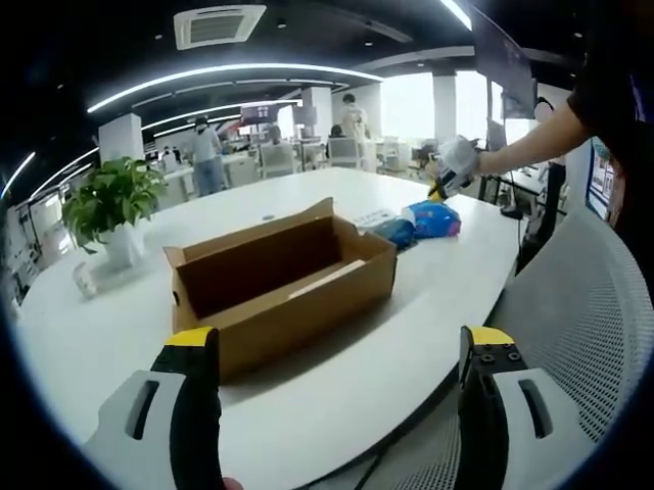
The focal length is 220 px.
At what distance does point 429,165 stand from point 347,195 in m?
4.244

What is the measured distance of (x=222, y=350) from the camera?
0.574ft

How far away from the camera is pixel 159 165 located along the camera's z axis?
3.738m

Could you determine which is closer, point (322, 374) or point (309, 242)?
point (322, 374)

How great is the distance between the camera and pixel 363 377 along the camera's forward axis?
20.6cm

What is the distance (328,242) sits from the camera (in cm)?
40.1

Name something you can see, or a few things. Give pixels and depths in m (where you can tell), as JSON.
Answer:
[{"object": "shoe box", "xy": [281, 286], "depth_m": 0.353}, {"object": "white worktop", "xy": [92, 347]}, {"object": "potted plant", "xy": [109, 204]}]

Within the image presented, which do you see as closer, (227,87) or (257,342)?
(257,342)

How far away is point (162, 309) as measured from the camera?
286mm

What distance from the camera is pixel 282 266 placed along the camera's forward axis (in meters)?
0.358

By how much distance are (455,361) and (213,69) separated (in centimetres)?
472.7

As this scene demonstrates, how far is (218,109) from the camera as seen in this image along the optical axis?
4.819 meters

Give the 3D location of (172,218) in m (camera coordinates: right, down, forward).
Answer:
(-0.686, -0.077, 0.717)

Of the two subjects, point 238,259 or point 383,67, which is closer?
point 238,259

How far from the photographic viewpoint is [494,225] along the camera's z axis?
52.7cm

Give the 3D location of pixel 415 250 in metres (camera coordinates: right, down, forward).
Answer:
(0.168, 0.028, 0.438)

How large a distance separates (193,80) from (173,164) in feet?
6.715

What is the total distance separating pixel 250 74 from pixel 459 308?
5.725m
